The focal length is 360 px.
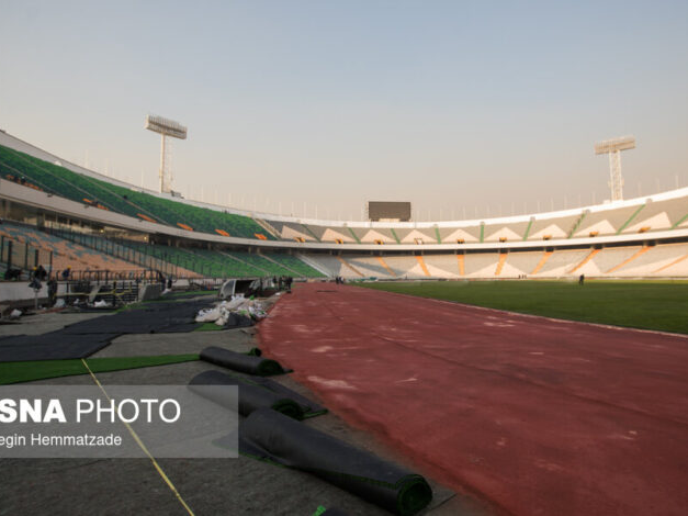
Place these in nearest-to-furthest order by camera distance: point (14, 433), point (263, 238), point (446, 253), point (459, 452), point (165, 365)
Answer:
1. point (459, 452)
2. point (14, 433)
3. point (165, 365)
4. point (263, 238)
5. point (446, 253)

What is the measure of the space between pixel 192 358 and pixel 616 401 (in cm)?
643

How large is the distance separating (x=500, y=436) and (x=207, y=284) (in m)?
36.6

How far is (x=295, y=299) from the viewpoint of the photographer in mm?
22424

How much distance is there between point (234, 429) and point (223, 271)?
45.6m

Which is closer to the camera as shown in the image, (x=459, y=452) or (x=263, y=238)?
(x=459, y=452)

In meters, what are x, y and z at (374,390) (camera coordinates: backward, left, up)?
(-4.71, -0.42, -1.75)

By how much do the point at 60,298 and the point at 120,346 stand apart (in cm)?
1438

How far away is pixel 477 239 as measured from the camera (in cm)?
7147

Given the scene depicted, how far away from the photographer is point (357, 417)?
3812 mm

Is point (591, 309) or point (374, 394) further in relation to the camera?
point (591, 309)

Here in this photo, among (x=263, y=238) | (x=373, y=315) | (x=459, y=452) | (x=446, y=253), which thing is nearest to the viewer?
(x=459, y=452)

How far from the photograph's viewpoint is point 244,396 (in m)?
3.80

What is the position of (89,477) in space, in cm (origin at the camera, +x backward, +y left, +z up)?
(-266, 179, -155)

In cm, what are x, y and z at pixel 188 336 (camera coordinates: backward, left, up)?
(-901, 377, -192)

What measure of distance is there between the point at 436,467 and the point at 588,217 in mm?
72335

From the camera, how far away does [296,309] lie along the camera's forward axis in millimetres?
16257

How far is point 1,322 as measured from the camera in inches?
459

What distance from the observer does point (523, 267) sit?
6087 centimetres

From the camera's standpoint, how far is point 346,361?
6404 mm

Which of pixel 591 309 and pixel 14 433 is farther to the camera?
pixel 591 309

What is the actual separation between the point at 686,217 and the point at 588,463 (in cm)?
6397

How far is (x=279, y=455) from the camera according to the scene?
2.78 metres
